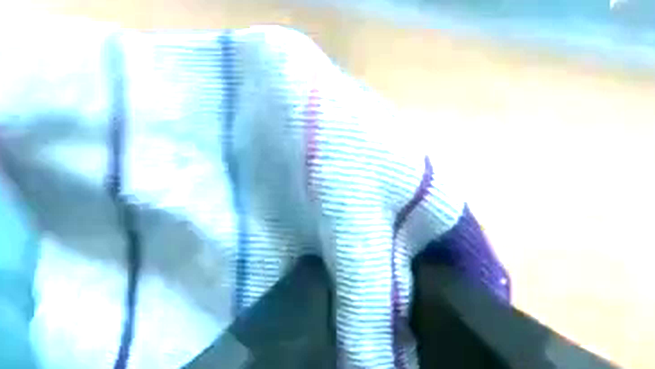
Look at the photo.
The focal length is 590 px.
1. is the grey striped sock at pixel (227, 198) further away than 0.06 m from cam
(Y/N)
Y
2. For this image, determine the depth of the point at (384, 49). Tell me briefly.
Roughly 0.097 m from the viewpoint.
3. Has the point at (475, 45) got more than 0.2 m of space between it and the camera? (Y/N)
N
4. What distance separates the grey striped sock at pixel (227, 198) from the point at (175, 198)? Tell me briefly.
About 0.009 m.
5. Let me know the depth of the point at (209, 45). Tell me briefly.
Close to 0.096 m.
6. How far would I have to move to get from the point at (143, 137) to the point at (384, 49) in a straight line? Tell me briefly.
approx 0.044 m
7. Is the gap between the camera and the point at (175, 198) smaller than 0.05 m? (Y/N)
N
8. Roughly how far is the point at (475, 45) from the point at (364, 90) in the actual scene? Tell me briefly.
Straight line: 0.020 m.
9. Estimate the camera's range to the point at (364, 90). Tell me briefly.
Looks like 0.098 m.
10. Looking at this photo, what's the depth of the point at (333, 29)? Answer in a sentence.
It's roughly 0.097 m from the lens.
